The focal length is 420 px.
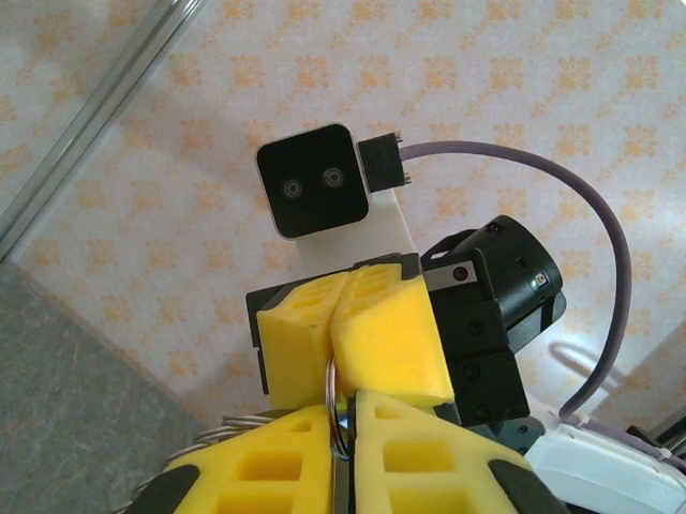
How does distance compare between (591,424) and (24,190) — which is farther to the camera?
(24,190)

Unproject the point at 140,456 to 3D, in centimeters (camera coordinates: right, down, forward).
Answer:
(-25.8, 26.0, 54.7)

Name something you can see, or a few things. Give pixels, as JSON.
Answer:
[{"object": "thin metal keyring", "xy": [332, 380]}]

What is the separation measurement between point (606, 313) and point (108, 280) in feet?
2.66

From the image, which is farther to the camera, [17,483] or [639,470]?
[17,483]

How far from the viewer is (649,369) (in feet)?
2.26

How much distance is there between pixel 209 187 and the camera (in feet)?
2.15

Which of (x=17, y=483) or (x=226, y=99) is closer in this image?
(x=17, y=483)

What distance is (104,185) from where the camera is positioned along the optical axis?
65.7 cm

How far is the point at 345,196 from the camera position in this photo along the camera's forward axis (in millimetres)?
174

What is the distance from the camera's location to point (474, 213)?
0.65m

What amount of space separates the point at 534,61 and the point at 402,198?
0.887 ft

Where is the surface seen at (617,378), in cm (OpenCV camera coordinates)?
(46.5, 20.0, 69.3)

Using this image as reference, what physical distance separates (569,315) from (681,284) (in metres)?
0.18

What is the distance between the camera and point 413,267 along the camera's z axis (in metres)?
0.13

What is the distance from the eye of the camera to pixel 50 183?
0.64m

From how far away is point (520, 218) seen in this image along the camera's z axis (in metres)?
0.65

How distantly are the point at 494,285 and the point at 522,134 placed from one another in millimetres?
481
